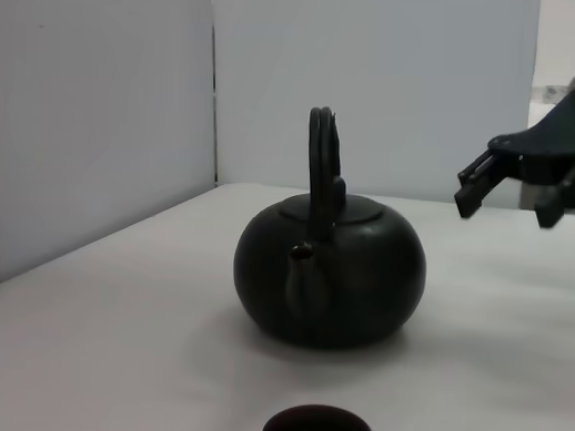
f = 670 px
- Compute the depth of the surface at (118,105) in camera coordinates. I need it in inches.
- About 27.7 inches.
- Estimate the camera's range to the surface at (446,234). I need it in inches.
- The surface at (446,234) sits about 27.6 inches away.
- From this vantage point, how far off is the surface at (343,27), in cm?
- 82.3 centimeters from the camera.
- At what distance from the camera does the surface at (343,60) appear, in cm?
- The surface at (343,60) sits about 83.4 centimeters away.
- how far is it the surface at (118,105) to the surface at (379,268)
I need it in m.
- Looks like 0.407 meters.
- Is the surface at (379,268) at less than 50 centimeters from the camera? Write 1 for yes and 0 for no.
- 1
